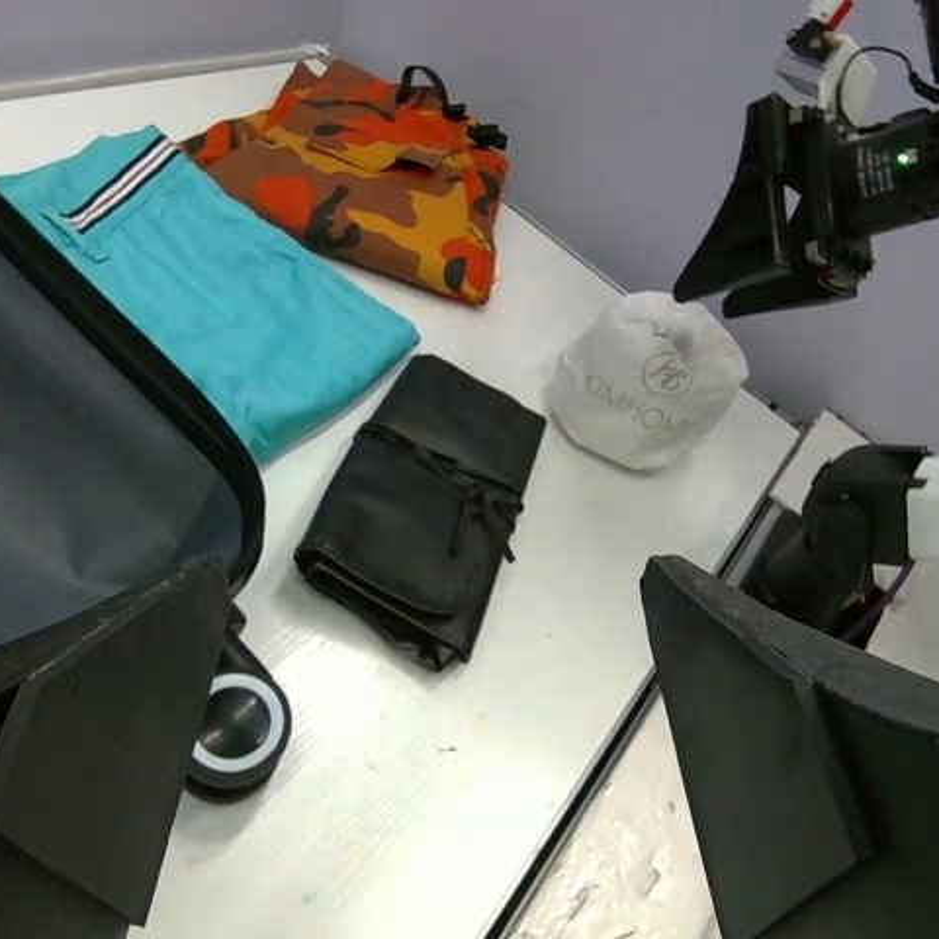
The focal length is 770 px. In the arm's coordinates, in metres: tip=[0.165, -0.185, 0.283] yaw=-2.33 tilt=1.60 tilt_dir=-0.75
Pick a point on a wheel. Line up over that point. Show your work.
Wheel: pixel (239, 726)
Going straight down, the gripper lands at: (235, 893)
Offset right in the picture ≈ -0.015 m
Offset up in the picture ≈ 0.060 m
Picture right, in the arm's axes = (cos(yaw), sin(yaw)) = (cos(-2.33), sin(-2.33)) = (-0.688, -0.725)
Picture up, in the arm's axes = (-sin(yaw), cos(yaw)) = (0.725, -0.688)
Move = offset right × picture right + offset up × picture up = -0.015 × (-0.688, -0.725) + 0.060 × (0.725, -0.688) = (0.054, -0.030) m
New position = tip + move = (0.165, -0.185) + (0.054, -0.030) = (0.219, -0.215) m
Length of the move = √(0.054² + (-0.030)²) = 0.062 m
Already lined up (within 0.02 m)? 0.062 ≥ 0.02, so no
